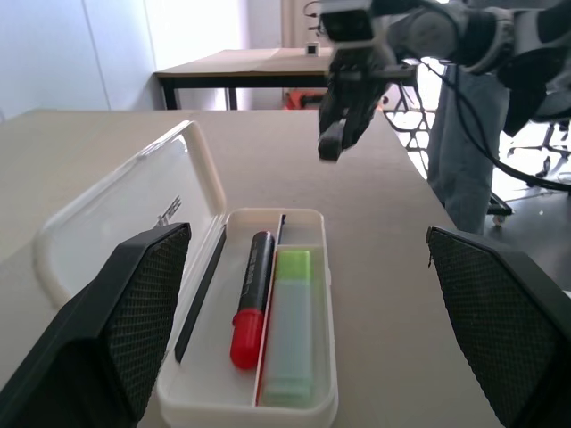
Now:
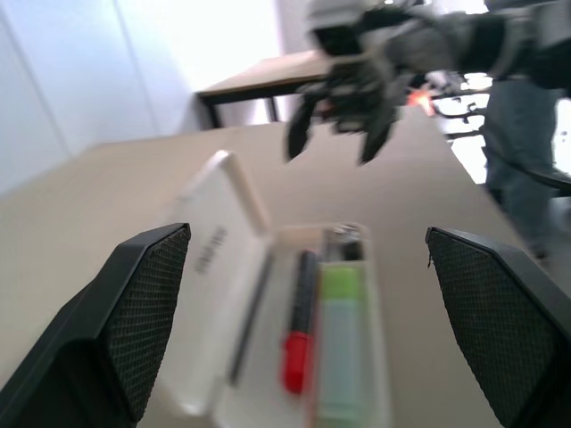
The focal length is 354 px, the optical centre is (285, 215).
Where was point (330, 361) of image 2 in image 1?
[281, 338]
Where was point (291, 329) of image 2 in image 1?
[242, 305]
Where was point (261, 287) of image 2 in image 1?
[213, 264]
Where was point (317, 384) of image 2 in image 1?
[266, 359]
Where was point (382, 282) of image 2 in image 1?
[335, 266]
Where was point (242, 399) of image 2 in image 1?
[185, 373]
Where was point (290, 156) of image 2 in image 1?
moved
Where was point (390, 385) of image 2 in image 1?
[340, 362]
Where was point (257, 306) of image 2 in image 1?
[207, 282]
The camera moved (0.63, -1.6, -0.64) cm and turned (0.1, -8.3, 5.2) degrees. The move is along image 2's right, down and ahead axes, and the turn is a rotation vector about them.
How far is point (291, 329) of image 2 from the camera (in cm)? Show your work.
In image 1: (242, 305)
Lens distortion: small
With the camera's turn undone = (242, 305) rotated by (-0.1, 8.3, -5.2) degrees = (302, 306)
Shift in y = 306 - 329 = -23 px
Pixels from centre = 306 - 215 = 91 px
Depth = (focal length × move down - pixels from centre × move ahead) / shift = (354 × (-1.6) - 91 × (-0.64)) / (-23) = (-566.4 - (-58.24)) / (-23) = -508.16 / (-23) = 22.1 cm
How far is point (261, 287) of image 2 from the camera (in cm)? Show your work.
In image 1: (213, 264)
Lens distortion: small
With the camera's turn undone = (213, 264) rotated by (-0.1, 8.3, -5.2) degrees = (270, 268)
Shift in y = 268 - 287 = -19 px
Pixels from centre = 268 - 215 = 53 px
Depth = (focal length × move down - pixels from centre × move ahead) / shift = (354 × (-1.6) - 53 × (-0.64)) / (-19) = (-566.4 - (-33.92)) / (-19) = -532.48 / (-19) = 28.0 cm
